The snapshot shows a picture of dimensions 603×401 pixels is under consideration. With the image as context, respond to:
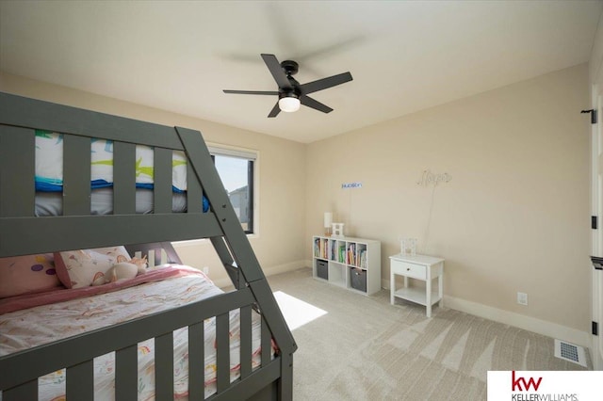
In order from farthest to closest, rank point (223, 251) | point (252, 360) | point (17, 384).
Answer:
point (223, 251), point (252, 360), point (17, 384)

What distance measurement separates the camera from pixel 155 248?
2.73m

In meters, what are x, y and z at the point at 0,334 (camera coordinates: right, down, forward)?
(-1.43, 0.64, 1.15)

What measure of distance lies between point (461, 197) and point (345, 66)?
74.5 inches

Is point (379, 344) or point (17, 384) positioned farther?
point (379, 344)

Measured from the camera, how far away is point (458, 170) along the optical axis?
8.88 ft

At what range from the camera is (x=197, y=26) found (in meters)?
1.62

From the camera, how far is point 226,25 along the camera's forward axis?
5.27 ft

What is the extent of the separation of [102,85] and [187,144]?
2.31 metres

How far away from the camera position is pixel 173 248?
2.89 meters

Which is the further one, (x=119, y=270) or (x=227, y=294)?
(x=119, y=270)

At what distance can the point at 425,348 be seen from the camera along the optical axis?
1.98 metres

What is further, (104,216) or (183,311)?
(183,311)

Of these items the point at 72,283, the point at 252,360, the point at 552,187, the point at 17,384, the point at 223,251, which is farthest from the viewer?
the point at 552,187

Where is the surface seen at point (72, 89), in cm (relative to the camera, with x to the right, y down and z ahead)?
(-234, -113, 246)

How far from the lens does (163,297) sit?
1.66 m

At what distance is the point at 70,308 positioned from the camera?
1.52 m

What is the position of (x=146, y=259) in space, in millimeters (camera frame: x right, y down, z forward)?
(-1660, 631, 2590)

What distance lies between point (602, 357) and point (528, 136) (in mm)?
1780

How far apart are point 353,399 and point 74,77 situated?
348cm

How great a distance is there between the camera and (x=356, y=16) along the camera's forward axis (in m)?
1.53

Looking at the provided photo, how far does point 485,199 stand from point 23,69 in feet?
14.8

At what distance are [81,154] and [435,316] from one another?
3043mm
